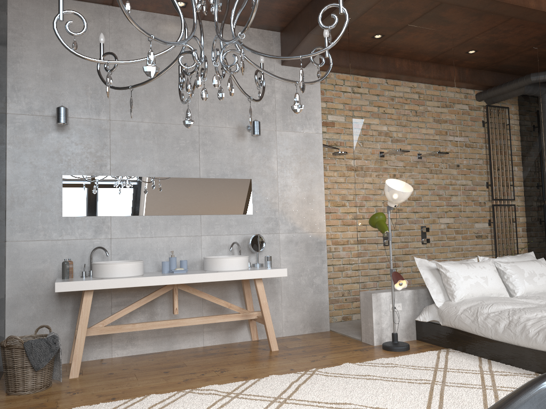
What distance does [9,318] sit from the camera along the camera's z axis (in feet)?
13.4

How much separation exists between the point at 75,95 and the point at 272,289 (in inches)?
108

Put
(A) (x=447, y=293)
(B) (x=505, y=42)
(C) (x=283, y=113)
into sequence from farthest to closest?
1. (B) (x=505, y=42)
2. (C) (x=283, y=113)
3. (A) (x=447, y=293)

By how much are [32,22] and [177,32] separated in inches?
52.6

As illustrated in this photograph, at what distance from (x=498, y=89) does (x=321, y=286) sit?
3.20m

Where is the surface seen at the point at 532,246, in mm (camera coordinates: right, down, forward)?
(3145, 514, 5733)

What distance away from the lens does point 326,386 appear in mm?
3312

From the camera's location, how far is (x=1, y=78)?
3906mm

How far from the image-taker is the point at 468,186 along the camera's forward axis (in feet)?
17.7

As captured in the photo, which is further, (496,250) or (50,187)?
(496,250)

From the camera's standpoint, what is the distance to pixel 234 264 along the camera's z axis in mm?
4406

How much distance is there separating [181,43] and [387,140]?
3200mm

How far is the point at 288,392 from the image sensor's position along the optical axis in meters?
3.21

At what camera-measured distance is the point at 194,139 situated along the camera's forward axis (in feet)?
15.8

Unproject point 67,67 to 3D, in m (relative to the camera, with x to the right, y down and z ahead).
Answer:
(-1.91, -1.28, 4.40)

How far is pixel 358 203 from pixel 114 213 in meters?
2.39

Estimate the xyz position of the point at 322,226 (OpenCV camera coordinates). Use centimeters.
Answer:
(56, 24, 534)

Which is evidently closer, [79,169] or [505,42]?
[79,169]

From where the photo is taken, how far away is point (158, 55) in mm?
2419

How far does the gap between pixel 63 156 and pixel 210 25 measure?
6.65ft

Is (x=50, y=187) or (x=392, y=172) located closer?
(x=50, y=187)

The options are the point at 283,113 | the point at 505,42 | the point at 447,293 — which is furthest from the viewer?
the point at 505,42

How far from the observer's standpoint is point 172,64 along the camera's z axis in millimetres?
2612
